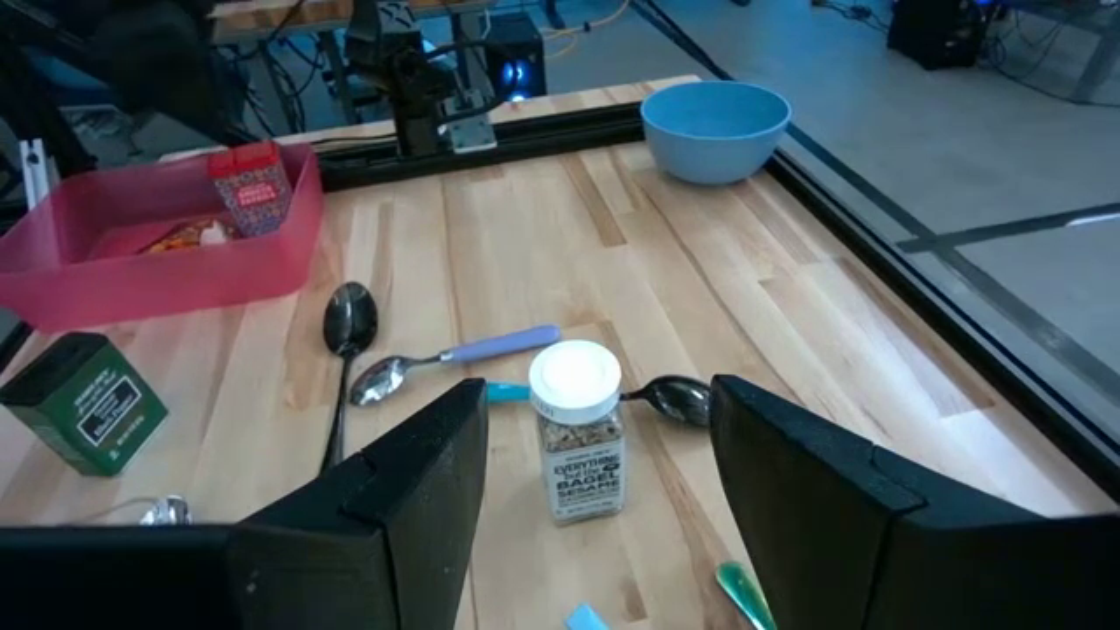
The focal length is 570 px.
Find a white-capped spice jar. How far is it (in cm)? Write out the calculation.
Position in the image: (578, 429)
Opposite edges: (539, 433), (621, 426)
Apparent span = √((621 - 539)² + (433 - 426)²) = 82 px
True span ≈ 4.0 cm
Distance from the camera = focal length · true span / apparent span = 570 · 4.0 / 82 = 27.8 cm
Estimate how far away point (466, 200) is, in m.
0.62
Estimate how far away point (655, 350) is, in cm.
43.2
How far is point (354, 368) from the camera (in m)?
0.44
